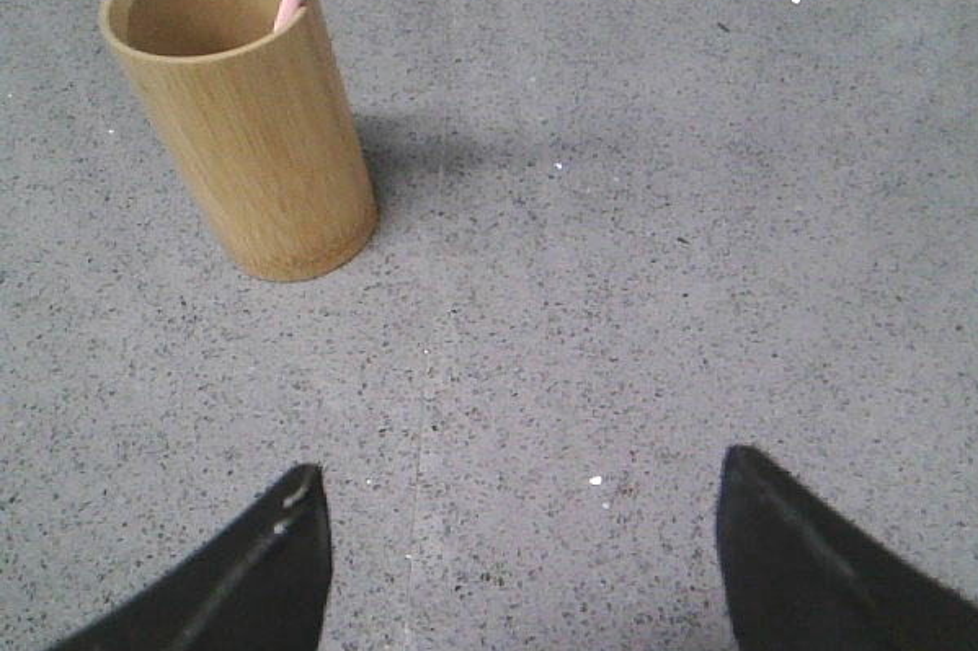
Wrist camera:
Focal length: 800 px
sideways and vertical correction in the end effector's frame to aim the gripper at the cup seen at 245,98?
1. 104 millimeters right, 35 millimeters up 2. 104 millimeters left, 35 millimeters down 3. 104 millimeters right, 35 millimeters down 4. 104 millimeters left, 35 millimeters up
4
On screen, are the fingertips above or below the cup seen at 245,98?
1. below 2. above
1
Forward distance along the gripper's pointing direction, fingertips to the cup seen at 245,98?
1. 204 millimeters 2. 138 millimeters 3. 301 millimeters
1
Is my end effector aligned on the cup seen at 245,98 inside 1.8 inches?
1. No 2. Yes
1
